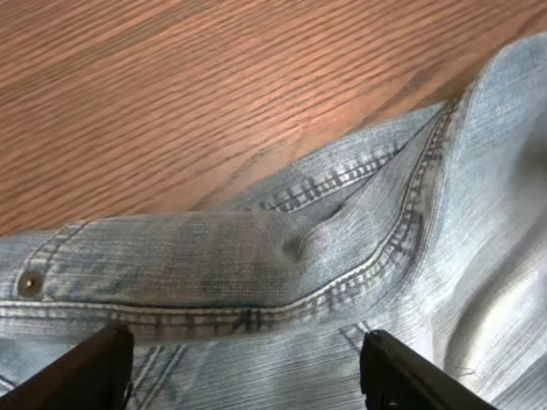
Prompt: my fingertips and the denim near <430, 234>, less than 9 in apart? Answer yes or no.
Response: Yes

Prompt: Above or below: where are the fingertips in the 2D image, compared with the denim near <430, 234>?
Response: Below

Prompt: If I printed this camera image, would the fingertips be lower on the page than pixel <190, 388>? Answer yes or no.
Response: No

